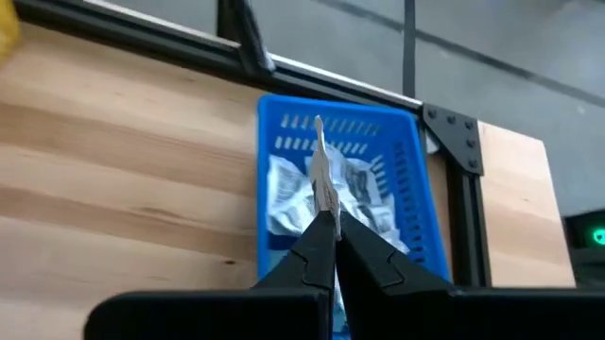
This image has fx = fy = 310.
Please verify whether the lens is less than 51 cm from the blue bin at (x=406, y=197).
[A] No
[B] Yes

[B]

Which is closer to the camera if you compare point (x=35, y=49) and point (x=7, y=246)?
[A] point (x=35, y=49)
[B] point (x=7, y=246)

[B]

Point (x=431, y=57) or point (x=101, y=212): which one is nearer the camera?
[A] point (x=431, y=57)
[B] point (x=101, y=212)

[B]

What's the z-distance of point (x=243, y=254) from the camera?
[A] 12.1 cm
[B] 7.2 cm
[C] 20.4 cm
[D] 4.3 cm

[C]

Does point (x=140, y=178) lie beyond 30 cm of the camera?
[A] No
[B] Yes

[A]

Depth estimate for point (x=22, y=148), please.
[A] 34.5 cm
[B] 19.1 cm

[B]

